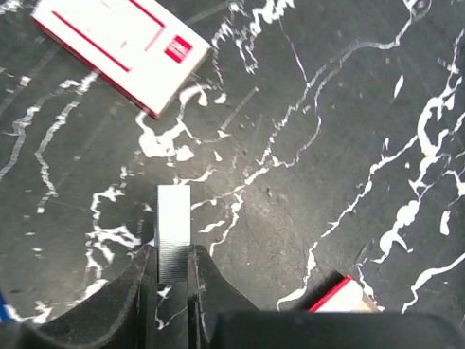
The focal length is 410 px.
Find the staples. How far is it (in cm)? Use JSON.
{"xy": [173, 222], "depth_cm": 14.8}
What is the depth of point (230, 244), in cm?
19.0
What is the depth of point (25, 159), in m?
0.185
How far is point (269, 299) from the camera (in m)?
0.191
